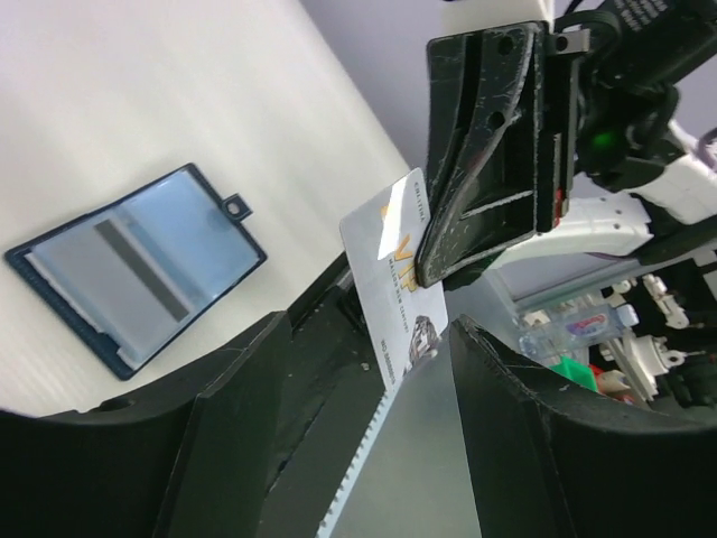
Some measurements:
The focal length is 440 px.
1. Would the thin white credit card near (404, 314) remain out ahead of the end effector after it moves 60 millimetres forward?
no
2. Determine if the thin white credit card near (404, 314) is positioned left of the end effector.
no
